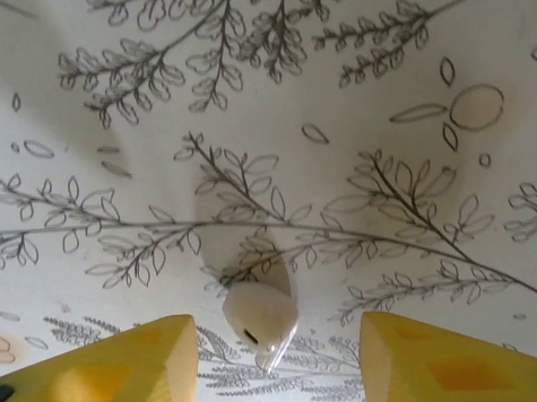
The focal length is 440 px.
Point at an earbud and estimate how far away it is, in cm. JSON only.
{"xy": [261, 313], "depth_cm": 9.8}
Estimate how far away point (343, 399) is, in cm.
13.4
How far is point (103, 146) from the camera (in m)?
0.080
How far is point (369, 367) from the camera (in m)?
0.087
